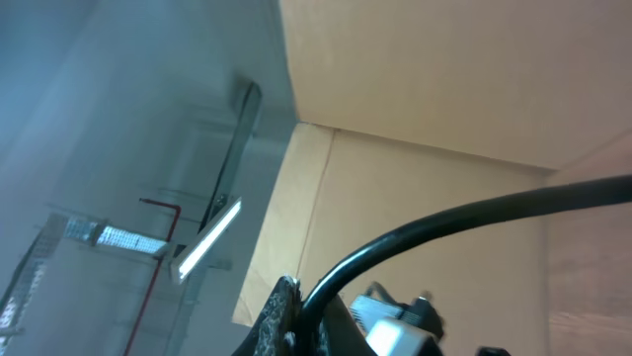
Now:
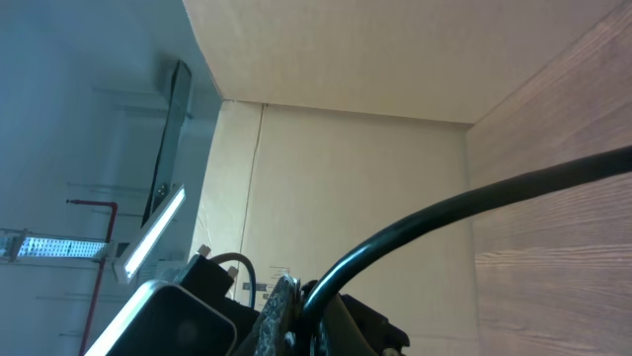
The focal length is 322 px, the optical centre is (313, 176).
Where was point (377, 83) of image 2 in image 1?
[456, 119]
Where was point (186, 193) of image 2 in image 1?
[242, 206]
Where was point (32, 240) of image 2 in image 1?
[110, 230]
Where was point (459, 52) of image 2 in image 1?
[551, 95]
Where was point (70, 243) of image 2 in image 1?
[138, 238]
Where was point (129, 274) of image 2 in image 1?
[182, 275]
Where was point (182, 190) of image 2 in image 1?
[238, 202]
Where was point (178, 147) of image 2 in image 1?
[240, 162]
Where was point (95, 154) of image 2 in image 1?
[169, 160]
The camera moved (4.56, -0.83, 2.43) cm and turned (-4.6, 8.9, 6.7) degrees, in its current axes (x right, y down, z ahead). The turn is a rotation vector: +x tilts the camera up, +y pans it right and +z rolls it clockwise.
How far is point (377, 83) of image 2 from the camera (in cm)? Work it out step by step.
Same point in image 1: (456, 119)
Lens distortion: small
Without the rotation = (456, 119) rotated by (4.6, -8.9, -6.7) degrees = (393, 83)
Parallax in x = 393 - 377 = 16 px
Pixels from centre = 393 - 313 = 80 px
Depth = (focal length × move right - pixels from centre × move ahead) / parallax = (322 × 4.56 - 80 × 2.43) / 16 = (1468.32 - 194.4) / 16 = 1273.92 / 16 = 79.6 cm
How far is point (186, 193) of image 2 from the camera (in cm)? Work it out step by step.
Same point in image 1: (242, 206)
Lens distortion: small
Without the rotation = (242, 206) rotated by (4.6, -8.9, -6.7) degrees = (191, 192)
Parallax in x = 191 - 186 = 5 px, too small to triangulate
Estimated depth ≈ 343.1 cm
